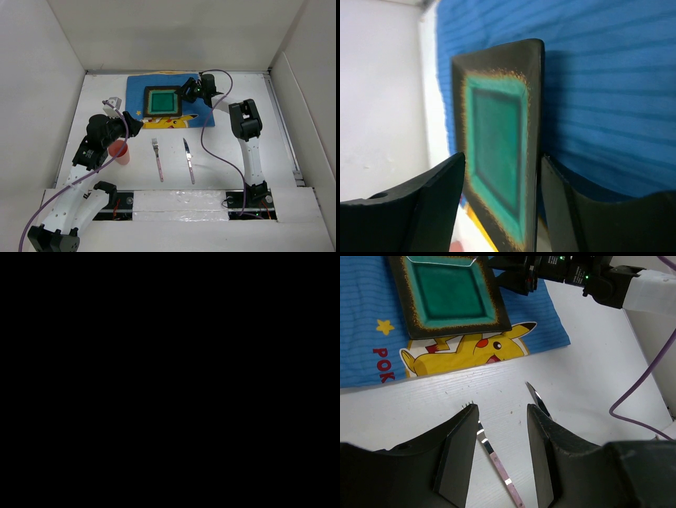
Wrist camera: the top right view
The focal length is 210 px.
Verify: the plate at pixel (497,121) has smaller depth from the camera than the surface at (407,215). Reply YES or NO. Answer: NO.
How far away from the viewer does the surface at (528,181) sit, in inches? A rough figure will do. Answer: Approximately 6 inches.
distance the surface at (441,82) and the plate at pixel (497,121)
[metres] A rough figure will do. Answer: Approximately 0.23 metres.
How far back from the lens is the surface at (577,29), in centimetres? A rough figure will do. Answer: Approximately 13 centimetres.
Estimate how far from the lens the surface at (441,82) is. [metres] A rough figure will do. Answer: Approximately 0.38 metres.
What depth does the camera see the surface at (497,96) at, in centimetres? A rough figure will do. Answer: Approximately 19 centimetres.
